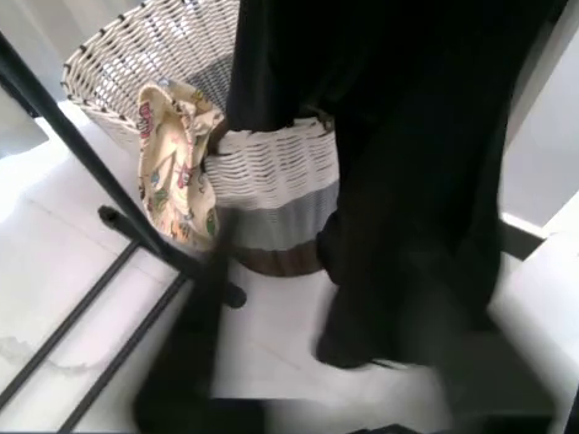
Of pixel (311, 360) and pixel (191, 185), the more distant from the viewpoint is pixel (311, 360).
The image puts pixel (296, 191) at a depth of 54 centimeters.
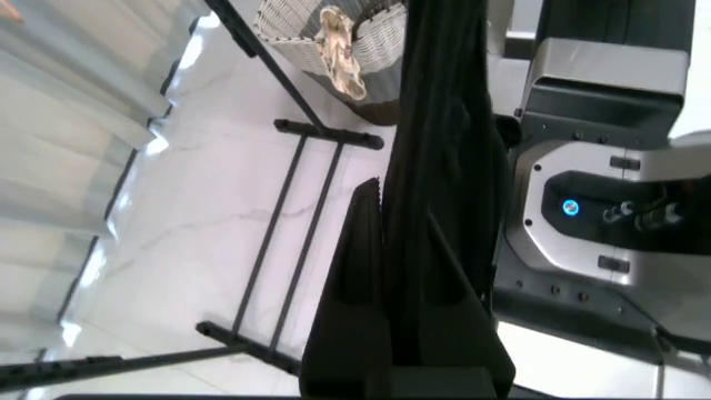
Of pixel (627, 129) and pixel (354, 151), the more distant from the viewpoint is pixel (354, 151).
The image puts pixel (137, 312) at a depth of 123 centimeters.
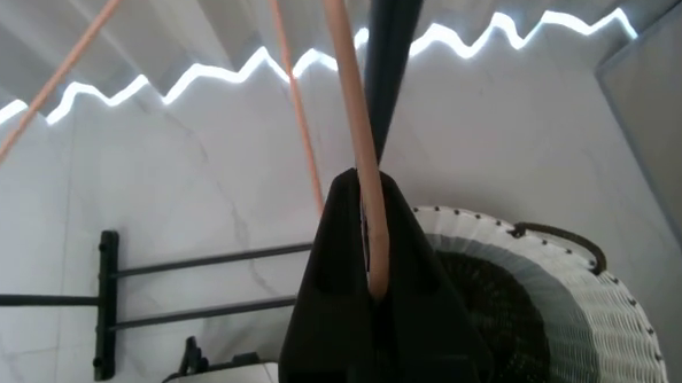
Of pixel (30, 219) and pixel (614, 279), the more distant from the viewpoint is pixel (30, 219).
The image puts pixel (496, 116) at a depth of 117 centimeters.
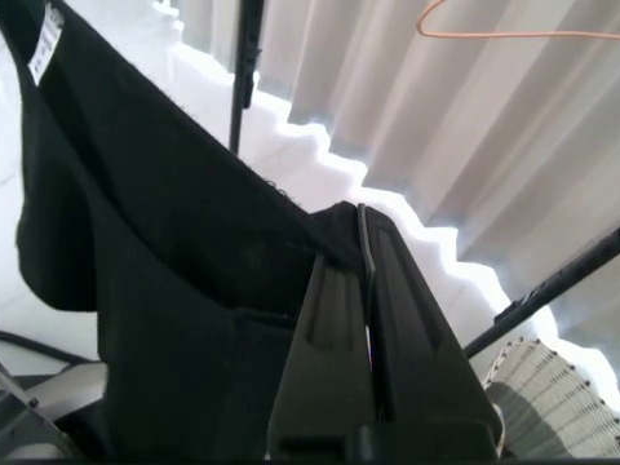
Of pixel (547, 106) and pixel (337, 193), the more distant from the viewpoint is pixel (337, 193).
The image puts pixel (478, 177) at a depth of 124 centimeters.
